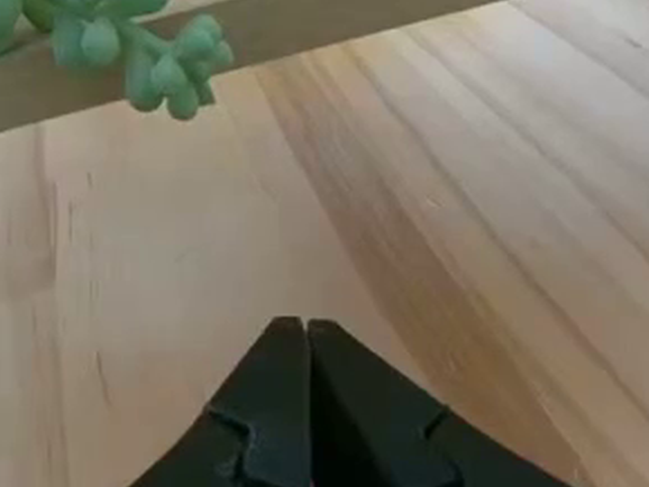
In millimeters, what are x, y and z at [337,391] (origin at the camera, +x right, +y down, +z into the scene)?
(1, 17, 83)

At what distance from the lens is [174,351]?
0.818 ft

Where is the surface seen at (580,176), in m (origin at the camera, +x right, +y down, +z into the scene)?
(0.097, -0.026, 0.293)

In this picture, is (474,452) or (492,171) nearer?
(474,452)

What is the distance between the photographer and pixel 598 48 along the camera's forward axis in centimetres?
35.3

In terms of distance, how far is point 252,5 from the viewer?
119mm

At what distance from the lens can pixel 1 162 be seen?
339 millimetres

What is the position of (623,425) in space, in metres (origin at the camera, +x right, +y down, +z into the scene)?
(0.083, 0.051, 0.217)

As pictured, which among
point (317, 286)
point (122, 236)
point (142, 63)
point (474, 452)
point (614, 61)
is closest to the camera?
point (474, 452)

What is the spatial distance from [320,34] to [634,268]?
17.3cm

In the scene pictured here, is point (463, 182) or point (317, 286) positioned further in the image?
point (463, 182)

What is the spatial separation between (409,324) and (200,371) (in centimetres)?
7.2

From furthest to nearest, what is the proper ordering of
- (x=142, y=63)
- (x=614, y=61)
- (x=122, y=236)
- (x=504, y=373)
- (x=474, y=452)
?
(x=614, y=61)
(x=122, y=236)
(x=504, y=373)
(x=142, y=63)
(x=474, y=452)

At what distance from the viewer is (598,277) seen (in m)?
0.257

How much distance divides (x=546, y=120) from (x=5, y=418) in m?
0.243

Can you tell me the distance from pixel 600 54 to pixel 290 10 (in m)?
0.268

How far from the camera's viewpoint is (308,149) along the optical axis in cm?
32.1

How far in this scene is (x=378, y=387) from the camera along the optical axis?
8.3 centimetres

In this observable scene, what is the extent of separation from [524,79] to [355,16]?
0.766 ft

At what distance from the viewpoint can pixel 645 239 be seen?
0.266 metres

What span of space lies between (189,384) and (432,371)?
7.8cm

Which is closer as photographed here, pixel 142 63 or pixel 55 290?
pixel 142 63

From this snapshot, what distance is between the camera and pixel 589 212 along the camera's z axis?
0.278 metres
